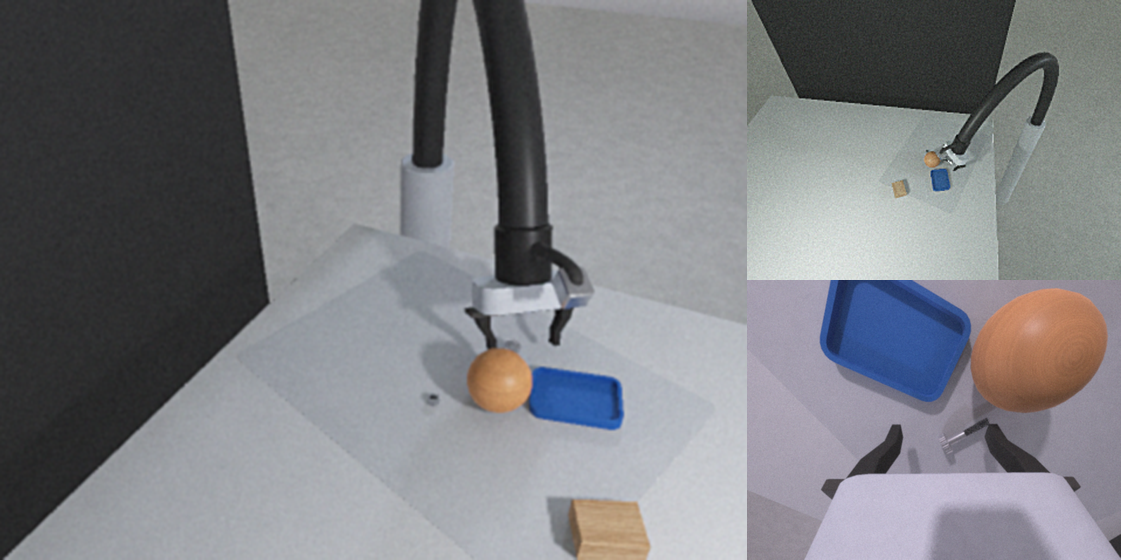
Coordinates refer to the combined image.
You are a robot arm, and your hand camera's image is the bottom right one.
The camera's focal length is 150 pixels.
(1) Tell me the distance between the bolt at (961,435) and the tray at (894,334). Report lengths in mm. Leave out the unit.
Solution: 97
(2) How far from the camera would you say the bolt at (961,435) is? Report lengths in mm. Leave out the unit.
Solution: 132
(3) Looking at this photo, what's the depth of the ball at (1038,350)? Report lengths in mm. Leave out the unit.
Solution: 63
